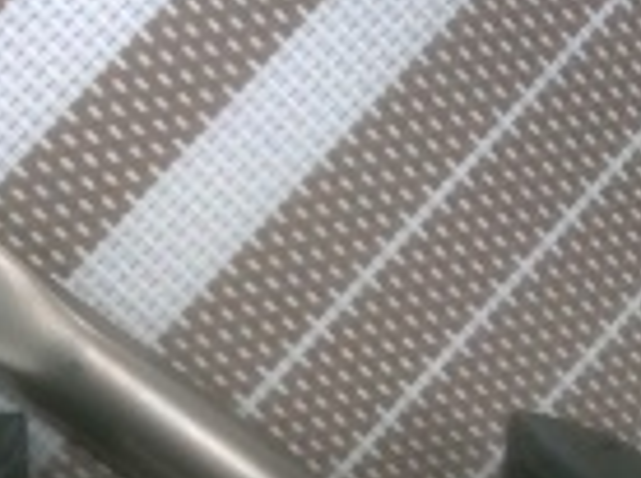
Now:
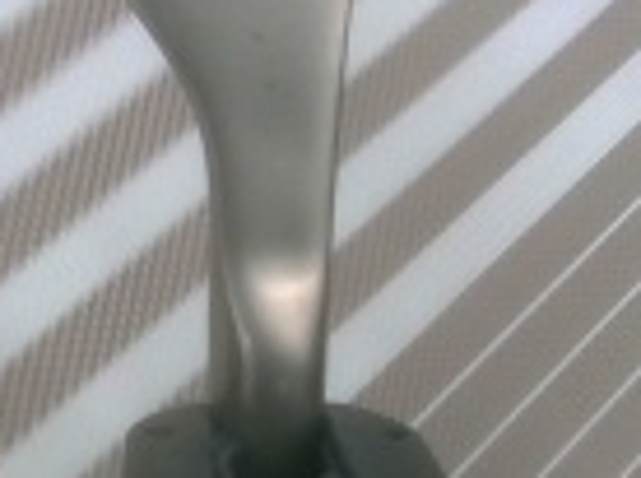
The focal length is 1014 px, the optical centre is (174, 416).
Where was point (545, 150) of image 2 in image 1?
out of view
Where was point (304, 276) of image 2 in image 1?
moved
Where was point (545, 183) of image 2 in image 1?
out of view
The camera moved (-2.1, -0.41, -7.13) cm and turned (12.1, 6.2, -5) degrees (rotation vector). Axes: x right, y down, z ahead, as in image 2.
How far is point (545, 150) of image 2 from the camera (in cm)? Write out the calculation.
Match in image 1: out of view, so can't triangulate
Depth by eye ≈ 20.9 cm
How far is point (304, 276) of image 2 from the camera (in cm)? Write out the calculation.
Match in image 1: it moved, so can't triangulate
Depth by eye ≈ 8.5 cm
